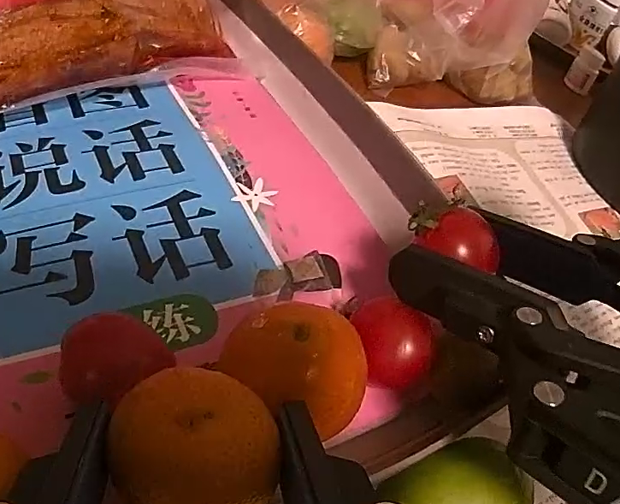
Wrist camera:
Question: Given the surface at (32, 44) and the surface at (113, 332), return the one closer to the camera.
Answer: The surface at (113, 332)

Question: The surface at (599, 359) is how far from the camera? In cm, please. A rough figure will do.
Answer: ~11 cm

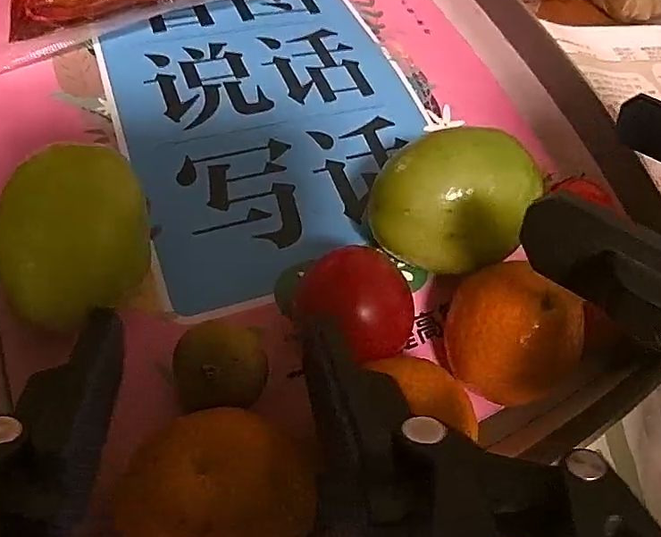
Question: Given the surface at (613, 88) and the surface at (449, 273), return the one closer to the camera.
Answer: The surface at (449, 273)

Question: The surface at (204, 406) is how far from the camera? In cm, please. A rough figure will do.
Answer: ~13 cm

